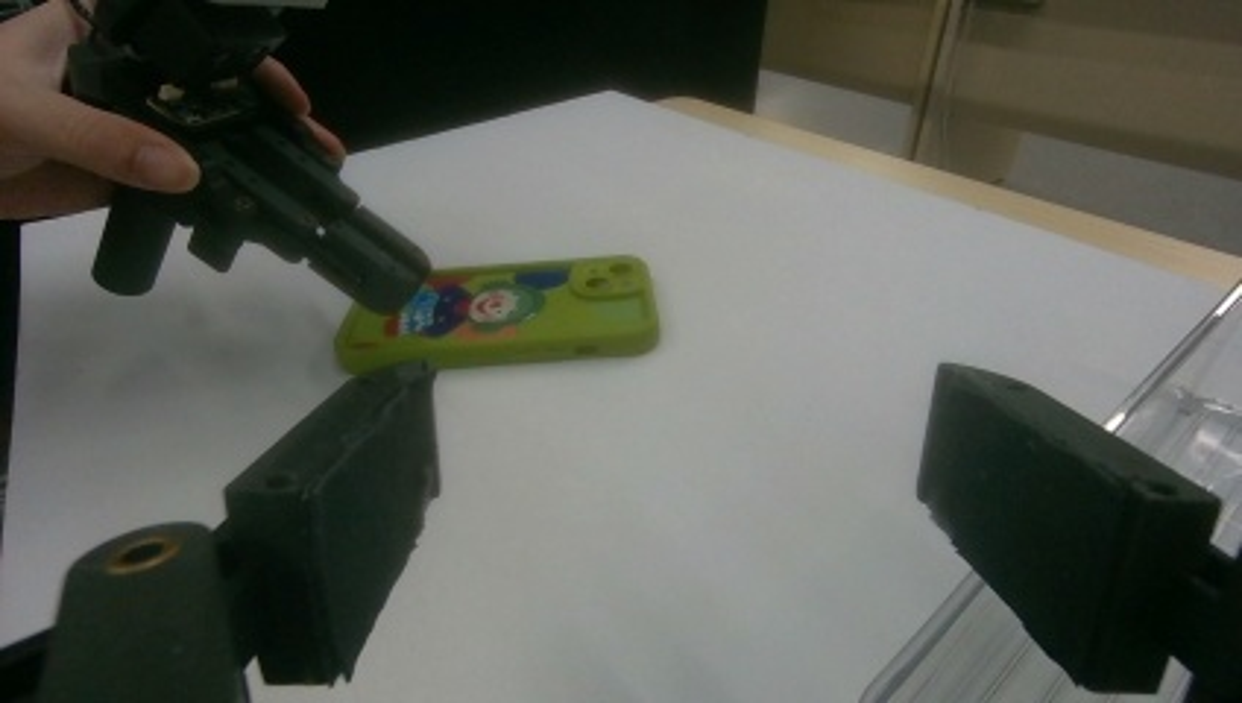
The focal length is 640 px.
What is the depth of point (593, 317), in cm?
30.2
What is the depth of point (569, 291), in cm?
32.2
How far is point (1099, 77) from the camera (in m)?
1.342
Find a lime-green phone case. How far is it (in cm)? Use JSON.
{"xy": [546, 311], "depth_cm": 30.8}
